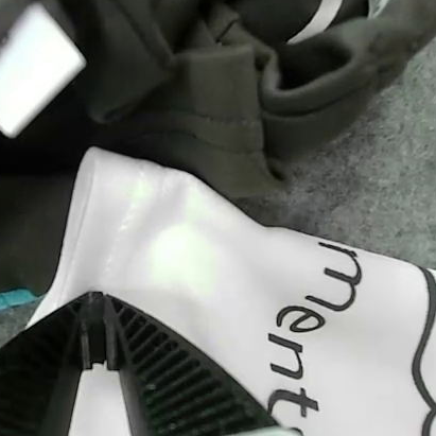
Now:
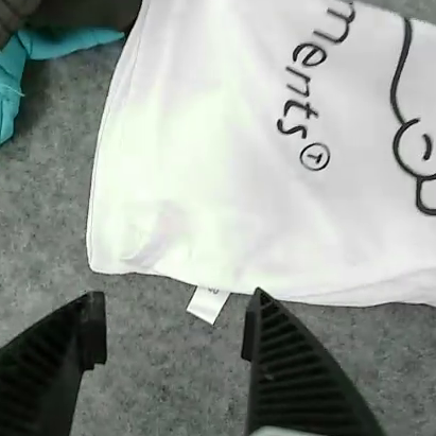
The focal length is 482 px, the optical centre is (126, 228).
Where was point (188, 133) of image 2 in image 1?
hidden
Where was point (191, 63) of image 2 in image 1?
hidden
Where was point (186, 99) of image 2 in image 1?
hidden
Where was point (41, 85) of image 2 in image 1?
out of view
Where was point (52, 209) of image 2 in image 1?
out of view
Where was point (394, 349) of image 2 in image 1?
out of view
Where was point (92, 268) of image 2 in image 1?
out of view
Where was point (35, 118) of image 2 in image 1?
out of view
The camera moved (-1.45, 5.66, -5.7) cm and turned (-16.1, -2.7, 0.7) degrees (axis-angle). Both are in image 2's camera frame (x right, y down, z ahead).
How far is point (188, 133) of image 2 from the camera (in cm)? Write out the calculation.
Same point in image 1: hidden, so can't triangulate
Estimated depth ≈ 20.5 cm
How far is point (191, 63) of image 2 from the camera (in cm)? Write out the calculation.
Same point in image 1: hidden, so can't triangulate
Estimated depth ≈ 19.5 cm
